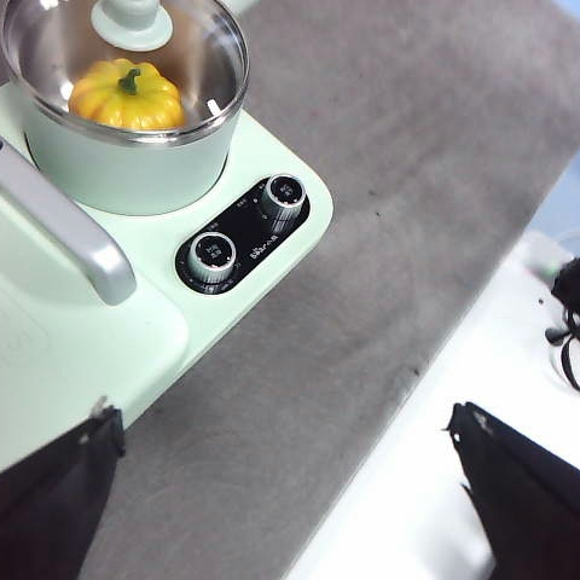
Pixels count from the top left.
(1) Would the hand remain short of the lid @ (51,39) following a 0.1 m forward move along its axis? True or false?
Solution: True.
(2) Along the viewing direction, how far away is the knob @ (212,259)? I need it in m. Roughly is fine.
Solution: In camera coordinates, the knob @ (212,259) has a depth of 0.39 m.
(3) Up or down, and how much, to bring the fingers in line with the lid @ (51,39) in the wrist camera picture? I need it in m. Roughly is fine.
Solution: The vertical component of the lid @ (51,39)'s offset from the gripper axis, in the wrist image, is 0.10 m up.
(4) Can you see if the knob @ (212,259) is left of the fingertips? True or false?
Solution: True.
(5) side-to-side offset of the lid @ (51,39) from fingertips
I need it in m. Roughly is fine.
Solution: The left/right gap between the gripper fingers and the lid @ (51,39) measures 0.16 m to the left.
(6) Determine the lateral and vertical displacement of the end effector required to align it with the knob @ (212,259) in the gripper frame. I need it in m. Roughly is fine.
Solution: To line the gripper up with the knob @ (212,259) in its own frame, it should move 0.06 m to the left and 0.04 m down.
